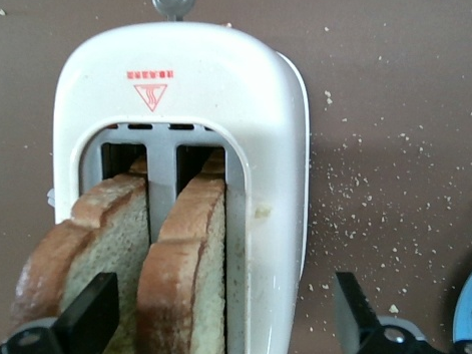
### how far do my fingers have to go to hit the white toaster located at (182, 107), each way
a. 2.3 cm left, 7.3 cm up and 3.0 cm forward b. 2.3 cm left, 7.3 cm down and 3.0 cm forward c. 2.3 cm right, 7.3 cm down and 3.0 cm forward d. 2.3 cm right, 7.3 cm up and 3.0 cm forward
a

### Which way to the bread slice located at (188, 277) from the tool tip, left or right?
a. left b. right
a

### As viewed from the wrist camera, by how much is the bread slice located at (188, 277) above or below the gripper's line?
1.6 cm up.

